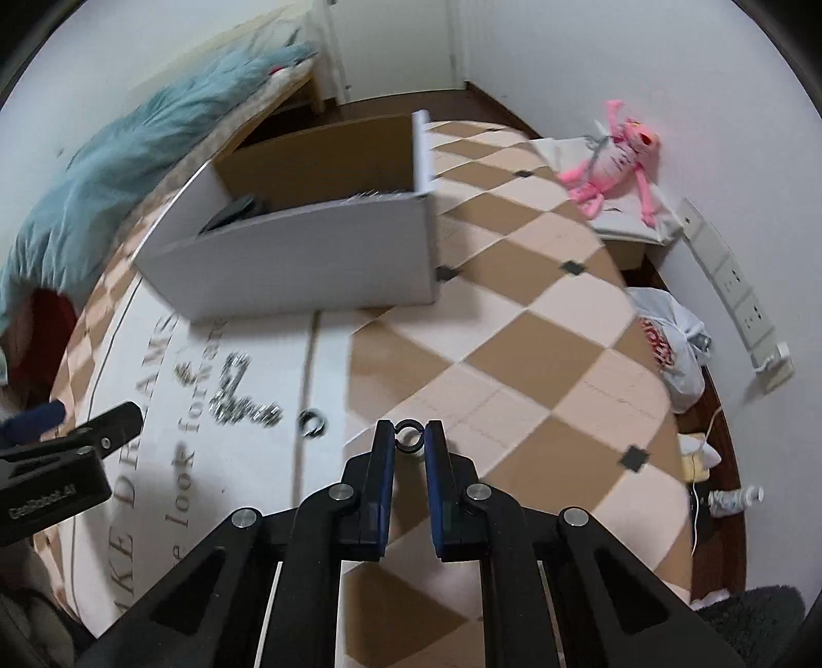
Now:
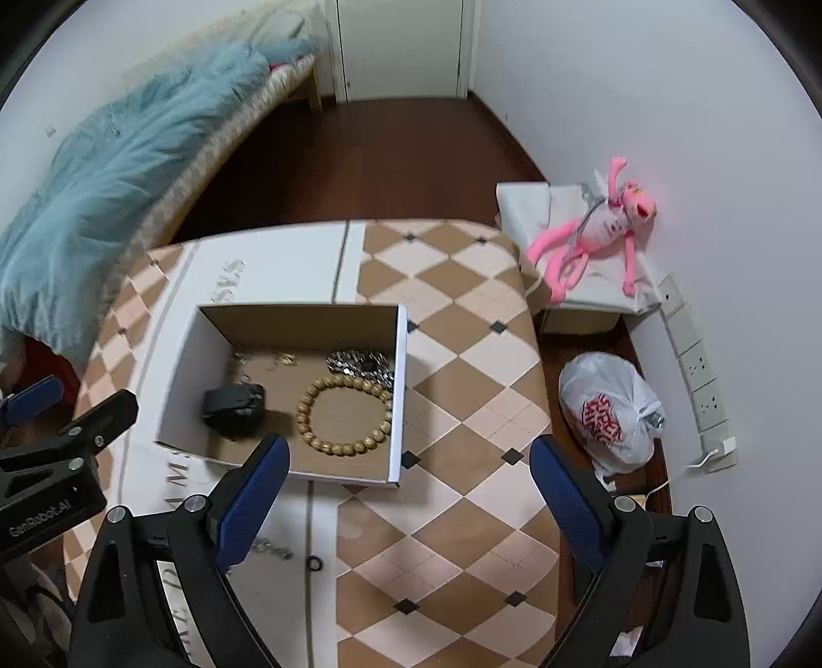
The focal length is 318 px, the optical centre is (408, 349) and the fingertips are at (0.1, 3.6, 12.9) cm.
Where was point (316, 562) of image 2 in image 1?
[315, 422]
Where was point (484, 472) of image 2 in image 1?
[546, 281]
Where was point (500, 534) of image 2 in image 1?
[587, 355]
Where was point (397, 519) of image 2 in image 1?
[439, 342]
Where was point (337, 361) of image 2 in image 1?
[349, 198]
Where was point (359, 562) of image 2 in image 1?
[381, 412]
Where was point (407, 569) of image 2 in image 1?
[458, 417]
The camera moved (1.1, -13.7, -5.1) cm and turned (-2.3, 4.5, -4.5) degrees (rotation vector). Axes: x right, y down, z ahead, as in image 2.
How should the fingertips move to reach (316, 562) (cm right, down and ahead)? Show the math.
Same point in image 1: (315, 422)
Lens distortion: too large to triangulate
Estimated depth ≈ 19.5 cm
Right of the camera ≈ -7.1 cm
Down from the camera ≈ 16.3 cm
Offset = (right, down, depth) - fingertips = (-7.1, 16.3, 19.5) - (0.1, 3.6, 12.9) = (-7.2, 12.7, 6.6) cm
Would the fingertips close on that exact spot? no
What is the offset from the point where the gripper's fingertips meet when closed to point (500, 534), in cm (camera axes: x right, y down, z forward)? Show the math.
Same point in image 1: (587, 355)
Lens distortion: too large to triangulate
Estimated depth ≈ 20.6 cm
Right of the camera ≈ 7.0 cm
Down from the camera ≈ 14.2 cm
Offset = (right, down, depth) - fingertips = (7.0, 14.2, 20.6) - (0.1, 3.6, 12.9) = (6.9, 10.6, 7.7) cm
Would the fingertips close on that exact spot? no
